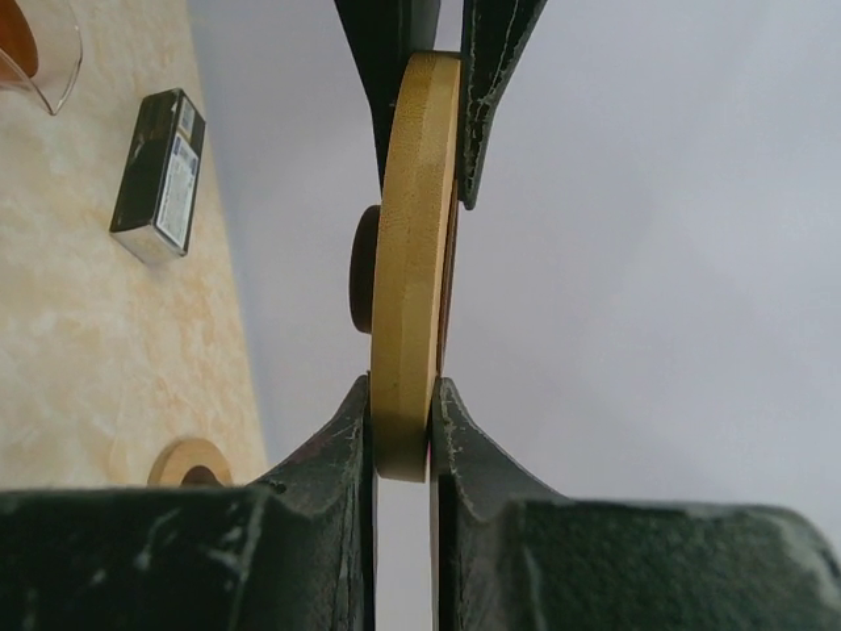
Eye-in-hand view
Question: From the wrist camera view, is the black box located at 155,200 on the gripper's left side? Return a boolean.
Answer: true

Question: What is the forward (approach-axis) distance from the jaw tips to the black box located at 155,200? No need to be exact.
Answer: 29 centimetres

